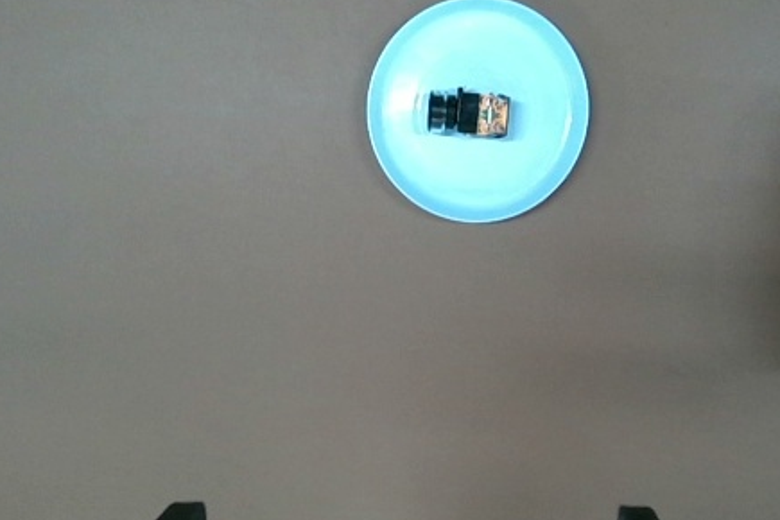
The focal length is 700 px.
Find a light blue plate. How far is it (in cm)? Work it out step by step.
Pixel: (472, 42)
Opposite edges: (368, 109), (589, 109)
Size in pixels = 589 - 368 = 221 px
True size ≈ 18.5 cm
Depth = focal length × true size / size in pixels = 700 × 18.5 / 221 = 58.6 cm
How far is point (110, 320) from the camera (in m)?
0.647
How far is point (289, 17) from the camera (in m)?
0.591
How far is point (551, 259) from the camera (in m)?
0.617
